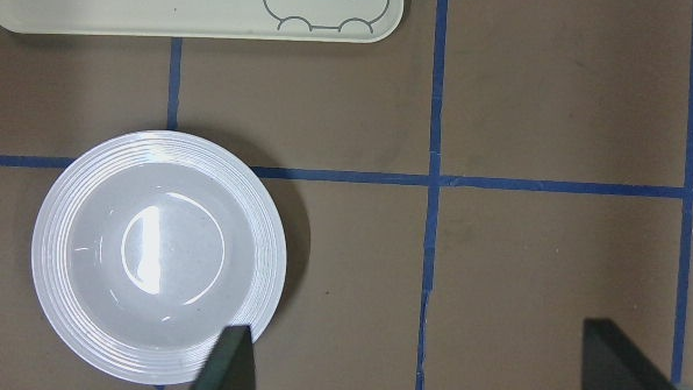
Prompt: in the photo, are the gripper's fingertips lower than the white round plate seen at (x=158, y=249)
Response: Yes.

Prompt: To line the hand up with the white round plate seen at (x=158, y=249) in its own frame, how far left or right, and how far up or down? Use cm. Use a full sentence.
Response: It's 21.1 cm left and 8.1 cm down in the gripper's frame.

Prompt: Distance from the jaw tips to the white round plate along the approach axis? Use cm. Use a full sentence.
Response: To be level with the white round plate, the gripper must still advance 32.8 cm.

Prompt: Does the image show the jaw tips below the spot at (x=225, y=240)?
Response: Yes.

